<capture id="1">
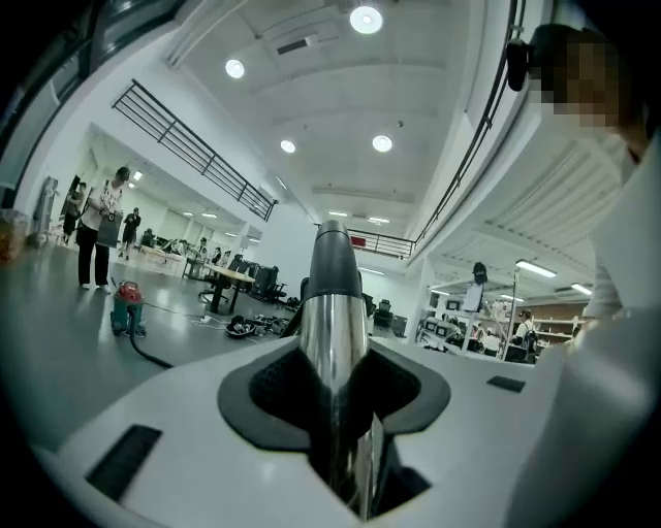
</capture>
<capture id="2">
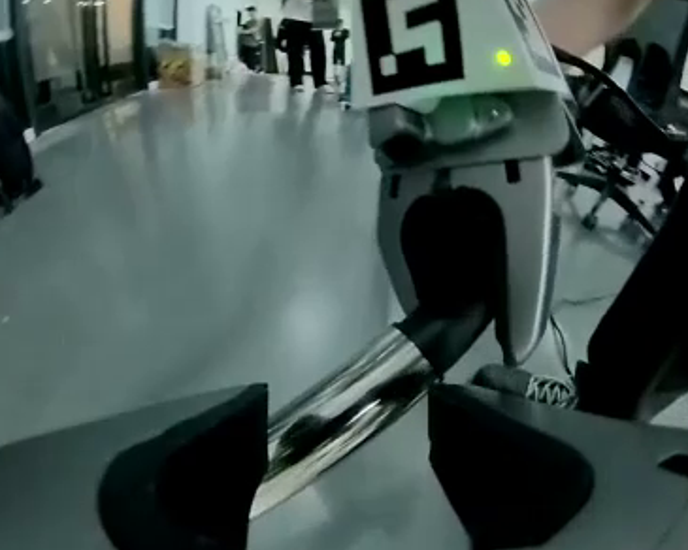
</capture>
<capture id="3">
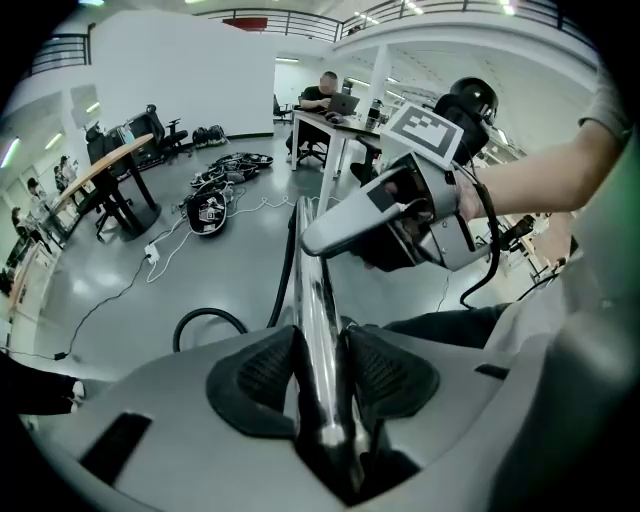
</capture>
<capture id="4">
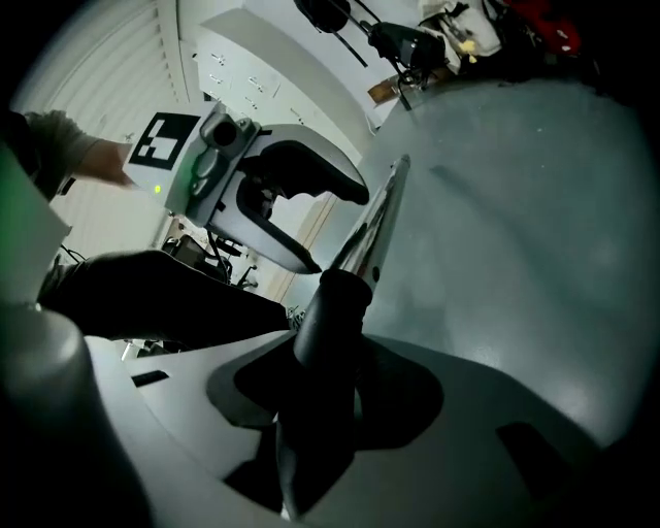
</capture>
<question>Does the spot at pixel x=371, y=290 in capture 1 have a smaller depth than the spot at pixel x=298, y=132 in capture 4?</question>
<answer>no</answer>
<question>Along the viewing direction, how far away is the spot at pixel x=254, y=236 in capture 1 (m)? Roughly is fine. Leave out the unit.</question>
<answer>6.2</answer>
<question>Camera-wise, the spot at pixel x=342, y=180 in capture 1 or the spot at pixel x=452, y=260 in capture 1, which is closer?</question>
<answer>spot at pixel x=452, y=260 in capture 1</answer>
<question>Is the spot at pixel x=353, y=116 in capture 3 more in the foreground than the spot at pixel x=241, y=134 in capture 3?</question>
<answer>yes</answer>
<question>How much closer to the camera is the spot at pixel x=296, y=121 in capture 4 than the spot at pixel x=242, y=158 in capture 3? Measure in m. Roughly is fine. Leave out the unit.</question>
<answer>0.5</answer>
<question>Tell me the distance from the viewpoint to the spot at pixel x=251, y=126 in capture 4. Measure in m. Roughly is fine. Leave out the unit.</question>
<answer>0.1</answer>
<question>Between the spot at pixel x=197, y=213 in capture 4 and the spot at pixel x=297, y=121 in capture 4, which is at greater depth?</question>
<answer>spot at pixel x=297, y=121 in capture 4</answer>
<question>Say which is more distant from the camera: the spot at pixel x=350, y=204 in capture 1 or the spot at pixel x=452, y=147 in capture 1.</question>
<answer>spot at pixel x=350, y=204 in capture 1</answer>
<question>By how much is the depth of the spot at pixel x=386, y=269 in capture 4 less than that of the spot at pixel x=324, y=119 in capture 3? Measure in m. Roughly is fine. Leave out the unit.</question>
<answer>0.5</answer>
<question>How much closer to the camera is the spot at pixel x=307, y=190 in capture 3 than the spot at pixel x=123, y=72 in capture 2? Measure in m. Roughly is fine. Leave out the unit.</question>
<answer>0.3</answer>
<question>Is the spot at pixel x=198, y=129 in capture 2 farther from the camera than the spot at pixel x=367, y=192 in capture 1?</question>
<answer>no</answer>
